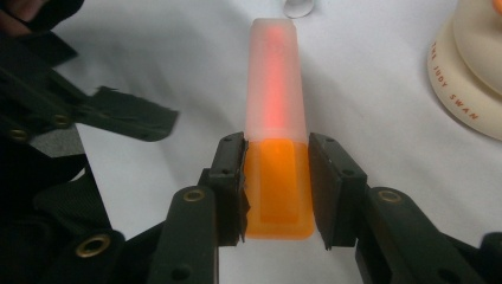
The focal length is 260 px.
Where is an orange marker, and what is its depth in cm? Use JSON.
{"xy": [276, 166], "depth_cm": 8.1}
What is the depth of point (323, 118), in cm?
17.9
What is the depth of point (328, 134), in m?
0.175
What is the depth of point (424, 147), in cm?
15.9
